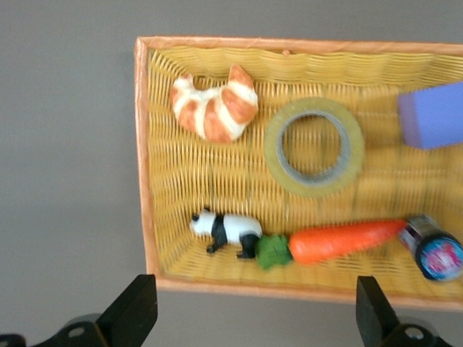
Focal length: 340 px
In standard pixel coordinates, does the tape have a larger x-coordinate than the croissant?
Yes
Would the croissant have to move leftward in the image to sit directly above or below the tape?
No
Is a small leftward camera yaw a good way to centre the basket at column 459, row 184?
No
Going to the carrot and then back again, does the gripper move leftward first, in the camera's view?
No
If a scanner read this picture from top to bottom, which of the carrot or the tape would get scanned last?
The carrot
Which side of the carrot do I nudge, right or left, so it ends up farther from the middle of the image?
Left
